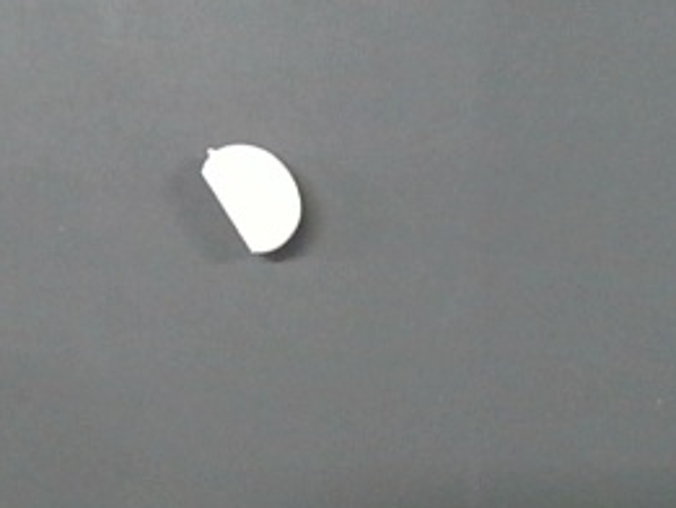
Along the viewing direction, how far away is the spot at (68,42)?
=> Approximately 586 mm.
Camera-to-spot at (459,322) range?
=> Approximately 599 mm.
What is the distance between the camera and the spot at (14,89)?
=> Approximately 587 mm.
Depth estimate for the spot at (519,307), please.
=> Approximately 600 mm.
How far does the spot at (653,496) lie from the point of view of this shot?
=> Approximately 607 mm.
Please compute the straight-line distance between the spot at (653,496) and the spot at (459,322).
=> Approximately 160 mm.
